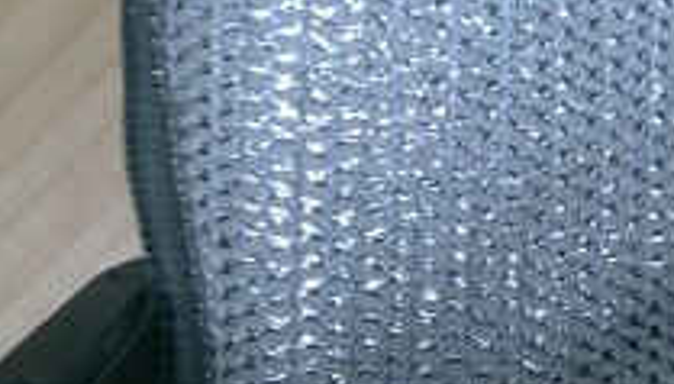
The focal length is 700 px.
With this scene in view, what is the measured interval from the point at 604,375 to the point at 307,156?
0.144 ft

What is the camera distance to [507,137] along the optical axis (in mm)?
82

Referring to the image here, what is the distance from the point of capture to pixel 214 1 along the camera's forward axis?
8.2cm

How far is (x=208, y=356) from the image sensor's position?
0.263 ft

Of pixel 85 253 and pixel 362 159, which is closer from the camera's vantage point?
pixel 362 159

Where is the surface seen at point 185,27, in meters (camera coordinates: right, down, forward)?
(-0.017, -0.018, 0.081)

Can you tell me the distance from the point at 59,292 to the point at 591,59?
0.084m

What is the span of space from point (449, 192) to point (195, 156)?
0.096 feet

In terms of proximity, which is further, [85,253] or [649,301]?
[85,253]

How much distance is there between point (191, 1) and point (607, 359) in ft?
0.209

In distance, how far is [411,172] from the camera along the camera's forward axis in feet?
0.266

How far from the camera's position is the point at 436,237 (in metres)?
0.081

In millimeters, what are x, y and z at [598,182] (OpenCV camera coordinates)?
(31, -1, 82)

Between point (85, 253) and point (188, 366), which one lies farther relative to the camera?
point (85, 253)

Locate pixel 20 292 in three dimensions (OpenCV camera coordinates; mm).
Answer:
(-48, 16, 111)

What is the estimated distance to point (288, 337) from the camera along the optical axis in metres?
0.080

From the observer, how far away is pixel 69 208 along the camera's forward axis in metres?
0.112

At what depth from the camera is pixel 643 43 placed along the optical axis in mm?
83

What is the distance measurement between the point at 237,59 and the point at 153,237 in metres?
0.022

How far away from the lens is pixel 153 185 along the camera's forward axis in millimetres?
81
